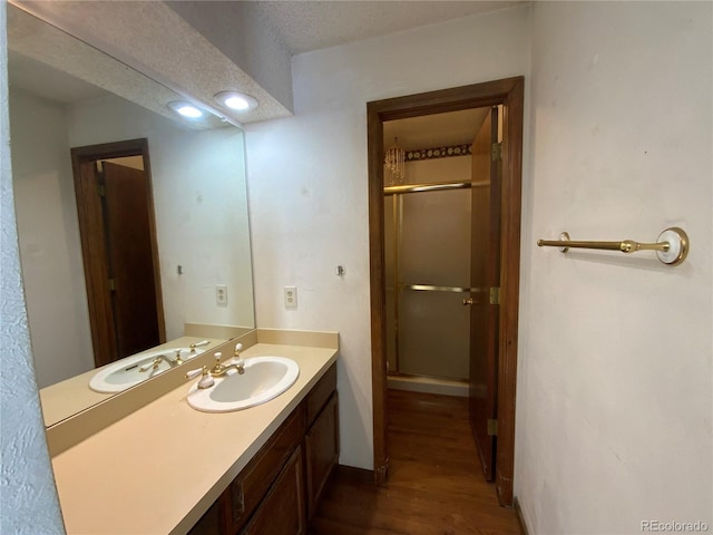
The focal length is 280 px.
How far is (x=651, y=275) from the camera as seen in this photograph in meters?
0.56

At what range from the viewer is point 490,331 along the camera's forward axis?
1.54 m

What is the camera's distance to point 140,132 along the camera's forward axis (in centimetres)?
118

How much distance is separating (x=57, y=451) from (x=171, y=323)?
561 mm

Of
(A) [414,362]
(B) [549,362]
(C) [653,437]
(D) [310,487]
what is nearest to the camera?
(C) [653,437]

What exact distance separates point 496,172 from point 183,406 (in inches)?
69.8

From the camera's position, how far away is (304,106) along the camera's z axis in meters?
1.52

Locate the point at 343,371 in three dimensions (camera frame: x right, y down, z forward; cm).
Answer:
(-7, 59, 162)

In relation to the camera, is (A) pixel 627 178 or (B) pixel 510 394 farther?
(B) pixel 510 394

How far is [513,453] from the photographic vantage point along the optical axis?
56.8 inches

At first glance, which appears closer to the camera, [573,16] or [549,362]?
[573,16]

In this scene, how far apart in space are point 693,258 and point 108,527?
4.09 feet

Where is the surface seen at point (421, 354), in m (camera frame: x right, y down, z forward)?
(0.63, 0.85, 2.76)

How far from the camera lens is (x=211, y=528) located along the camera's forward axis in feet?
2.36

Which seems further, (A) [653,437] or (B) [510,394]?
(B) [510,394]

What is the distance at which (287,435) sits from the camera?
3.57ft

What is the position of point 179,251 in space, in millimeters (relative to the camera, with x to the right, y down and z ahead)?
(-863, -79, 1387)

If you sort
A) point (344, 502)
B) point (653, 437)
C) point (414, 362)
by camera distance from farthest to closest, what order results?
point (414, 362)
point (344, 502)
point (653, 437)

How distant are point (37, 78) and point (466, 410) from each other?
295 cm

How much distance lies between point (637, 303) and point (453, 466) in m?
1.61

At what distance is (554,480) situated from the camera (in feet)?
3.32

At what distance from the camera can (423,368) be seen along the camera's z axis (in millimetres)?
2750

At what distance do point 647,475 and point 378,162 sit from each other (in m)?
1.38
